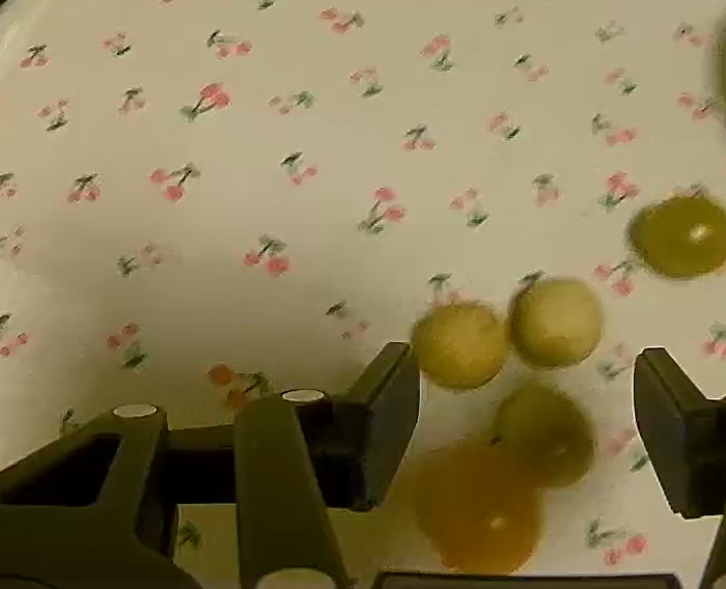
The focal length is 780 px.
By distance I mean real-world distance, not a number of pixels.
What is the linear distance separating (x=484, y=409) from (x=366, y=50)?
14.3 cm

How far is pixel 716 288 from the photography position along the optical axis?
0.246m

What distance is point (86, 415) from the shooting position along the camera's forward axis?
8.21 inches

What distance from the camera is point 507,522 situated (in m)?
0.182

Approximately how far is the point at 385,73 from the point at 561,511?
166 millimetres

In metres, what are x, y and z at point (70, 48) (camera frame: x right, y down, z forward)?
(-0.115, -0.088, 0.269)

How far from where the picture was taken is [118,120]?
256 millimetres

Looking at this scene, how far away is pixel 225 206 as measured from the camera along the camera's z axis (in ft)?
0.804

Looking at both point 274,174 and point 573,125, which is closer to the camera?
point 274,174

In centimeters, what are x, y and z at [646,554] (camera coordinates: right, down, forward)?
(7.7, 7.6, 20.2)

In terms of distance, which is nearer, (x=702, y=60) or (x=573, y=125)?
(x=573, y=125)

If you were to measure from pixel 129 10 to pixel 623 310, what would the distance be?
216 mm

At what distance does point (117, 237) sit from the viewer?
0.235 meters

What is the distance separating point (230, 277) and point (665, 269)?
0.457 ft

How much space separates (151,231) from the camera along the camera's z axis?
0.237m

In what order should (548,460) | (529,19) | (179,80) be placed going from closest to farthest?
1. (548,460)
2. (179,80)
3. (529,19)

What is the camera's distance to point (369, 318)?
231 millimetres

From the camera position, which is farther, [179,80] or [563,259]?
[179,80]

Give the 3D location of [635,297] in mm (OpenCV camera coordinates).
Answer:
(88, 2, 242)

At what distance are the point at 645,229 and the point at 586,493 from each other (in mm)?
90

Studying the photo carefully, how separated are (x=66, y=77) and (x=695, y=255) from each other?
0.753 ft

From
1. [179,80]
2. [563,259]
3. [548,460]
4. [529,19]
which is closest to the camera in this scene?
[548,460]

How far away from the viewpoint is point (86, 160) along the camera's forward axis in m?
0.247
